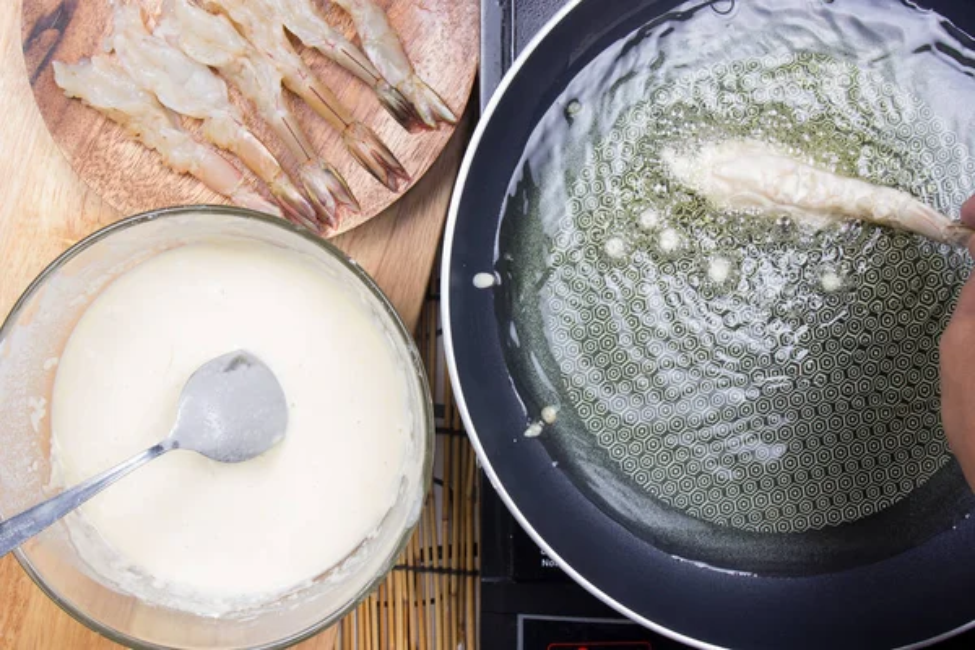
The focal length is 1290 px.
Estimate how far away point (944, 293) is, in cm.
48.8
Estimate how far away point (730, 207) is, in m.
0.490
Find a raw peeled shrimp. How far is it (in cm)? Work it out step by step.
Location: (153, 127)
Edge pixels: (54, 62), (278, 215)
Size in pixels = √((278 - 54)² + (215 - 62)²) = 271 px
Real size ≈ 11.4 cm
Depth = focal length × real size / size in pixels = 1290 × 11.4 / 271 = 54.3 cm
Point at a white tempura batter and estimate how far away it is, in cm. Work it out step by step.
Location: (267, 489)
Edge pixels: (124, 275), (338, 561)
Size in pixels = √((338 - 124)² + (561 - 275)²) = 357 px
Real size ≈ 13.6 cm
Depth = focal length × real size / size in pixels = 1290 × 13.6 / 357 = 49.1 cm
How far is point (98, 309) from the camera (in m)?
0.493
